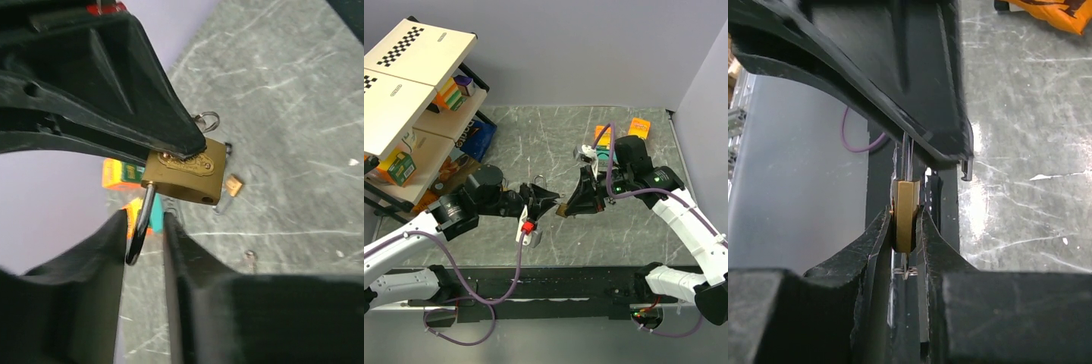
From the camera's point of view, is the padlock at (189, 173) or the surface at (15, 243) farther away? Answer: the surface at (15, 243)
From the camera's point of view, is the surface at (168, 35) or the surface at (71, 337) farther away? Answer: the surface at (168, 35)
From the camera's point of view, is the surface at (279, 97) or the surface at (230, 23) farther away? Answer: the surface at (230, 23)
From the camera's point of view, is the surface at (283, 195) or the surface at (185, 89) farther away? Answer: the surface at (185, 89)
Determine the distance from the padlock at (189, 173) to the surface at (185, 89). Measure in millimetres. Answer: about 537 millimetres
